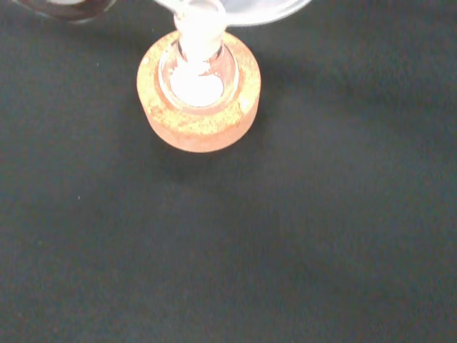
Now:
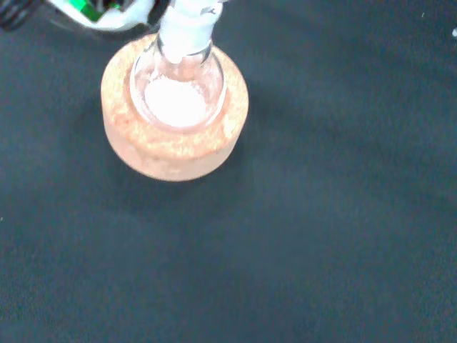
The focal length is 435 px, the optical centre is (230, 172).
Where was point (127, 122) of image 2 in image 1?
[161, 112]
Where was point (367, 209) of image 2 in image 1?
[380, 155]
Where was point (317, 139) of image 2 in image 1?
[330, 98]
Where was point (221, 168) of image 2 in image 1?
[246, 136]
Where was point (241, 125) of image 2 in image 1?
[256, 99]
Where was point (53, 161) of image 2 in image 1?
[110, 148]
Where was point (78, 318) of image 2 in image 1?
[146, 267]
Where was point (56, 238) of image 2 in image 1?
[121, 209]
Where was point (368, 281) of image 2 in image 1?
[383, 218]
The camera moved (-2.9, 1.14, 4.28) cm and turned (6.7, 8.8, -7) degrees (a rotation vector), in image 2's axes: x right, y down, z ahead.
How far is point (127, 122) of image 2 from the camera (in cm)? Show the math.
Match in image 1: (161, 112)
Lens distortion: small
With the camera's turn undone = (161, 112) rotated by (-6.7, -8.8, 7) degrees = (96, 150)
Parallax in x = 96 - 127 = -31 px
Pixels from centre = 96 - 230 = -134 px
Depth = (focal length * move right - pixels from centre * move ahead) / parallax = (435 * (-2.9) - (-134) * 4.28) / (-31) = (-1261.5 - (-573.52)) / (-31) = -687.98 / (-31) = 22.2 cm
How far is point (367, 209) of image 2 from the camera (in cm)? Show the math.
Match in image 1: (380, 155)
Lens distortion: small
With the camera's turn undone = (380, 155) rotated by (-6.7, -8.8, 7) degrees = (307, 219)
Parallax in x = 307 - 367 = -60 px
Pixels from centre = 307 - 230 = 77 px
Depth = (focal length * move right - pixels from centre * move ahead) / parallax = (435 * (-2.9) - 77 * 4.28) / (-60) = (-1261.5 - 329.56) / (-60) = -1591.06 / (-60) = 26.5 cm
